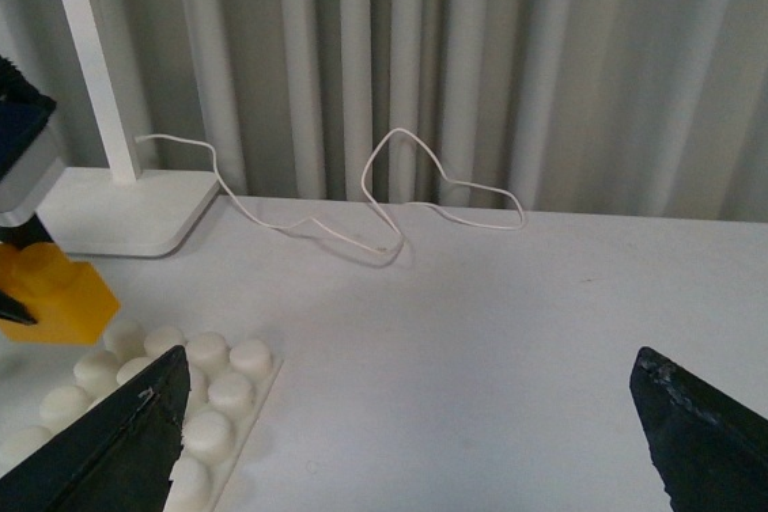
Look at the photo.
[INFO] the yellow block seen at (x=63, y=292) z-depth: 27.3 cm
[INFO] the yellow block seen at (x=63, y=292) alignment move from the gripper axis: Left: 15.7 cm, down: 9.1 cm
